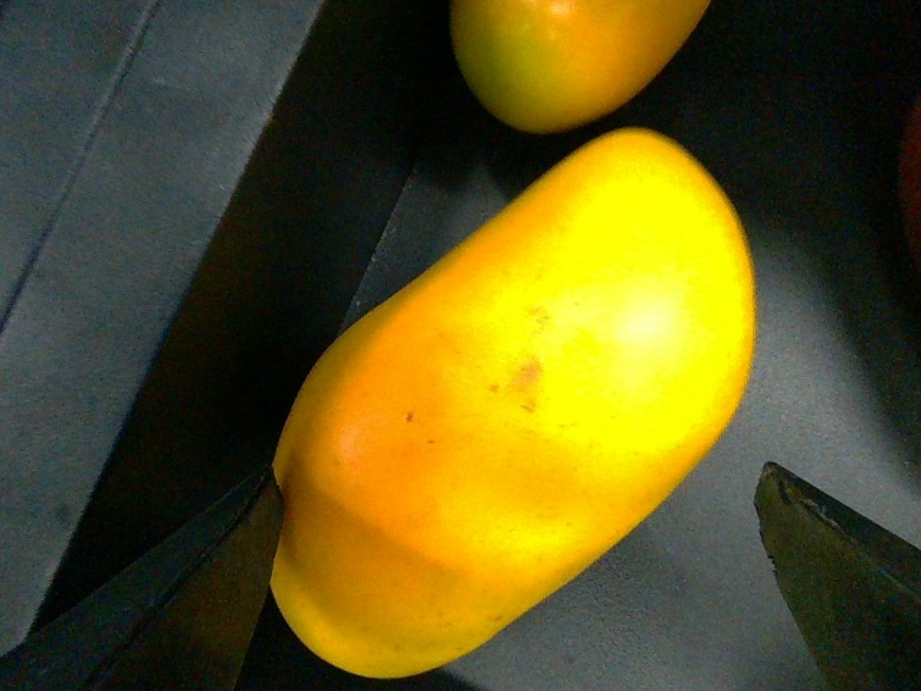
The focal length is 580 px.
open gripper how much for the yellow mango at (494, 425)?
5.3 cm
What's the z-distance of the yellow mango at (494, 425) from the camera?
8.3 cm
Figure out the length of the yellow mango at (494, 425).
9.9 cm
